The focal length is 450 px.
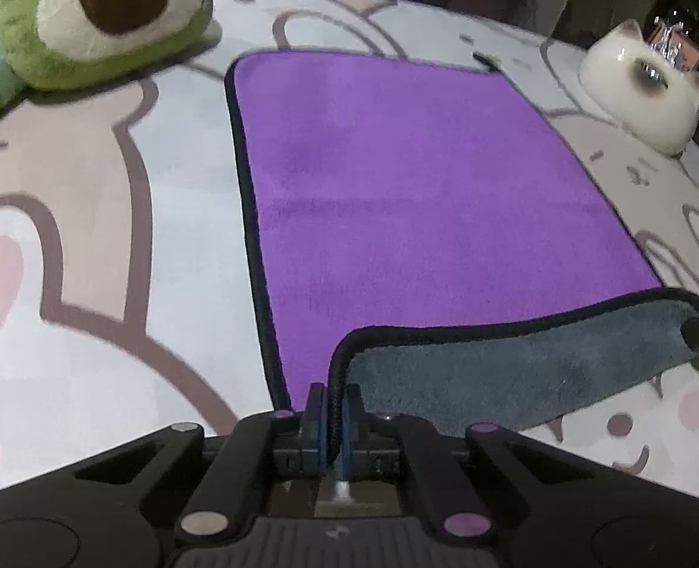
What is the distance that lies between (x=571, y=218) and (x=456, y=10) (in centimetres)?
179.5

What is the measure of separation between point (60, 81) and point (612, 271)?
0.41 m

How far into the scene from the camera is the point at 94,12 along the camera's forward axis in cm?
22.0

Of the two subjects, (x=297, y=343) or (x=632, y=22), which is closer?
(x=297, y=343)

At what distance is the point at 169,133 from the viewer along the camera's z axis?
0.26 metres

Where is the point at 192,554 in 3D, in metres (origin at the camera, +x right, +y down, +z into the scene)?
(-0.022, 0.038, 0.051)

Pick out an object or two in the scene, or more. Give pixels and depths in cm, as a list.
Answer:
- purple towel [415,190]: 26.6 cm
- bunny-print tablecloth [10,244]: 18.6 cm

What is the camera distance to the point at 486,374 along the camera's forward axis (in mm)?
197

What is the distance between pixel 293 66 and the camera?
0.32 m

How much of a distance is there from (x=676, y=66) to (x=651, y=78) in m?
0.05

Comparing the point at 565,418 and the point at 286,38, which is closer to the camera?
the point at 565,418

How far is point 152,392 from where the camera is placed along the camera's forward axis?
0.550ft

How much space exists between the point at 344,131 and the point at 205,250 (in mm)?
130

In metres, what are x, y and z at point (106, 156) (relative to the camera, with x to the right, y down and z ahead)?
(-0.147, -0.078, 0.234)

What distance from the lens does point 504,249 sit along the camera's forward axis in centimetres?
25.7

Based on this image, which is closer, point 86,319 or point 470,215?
point 86,319

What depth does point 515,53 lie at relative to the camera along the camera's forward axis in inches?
19.04

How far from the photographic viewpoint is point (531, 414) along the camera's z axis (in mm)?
196
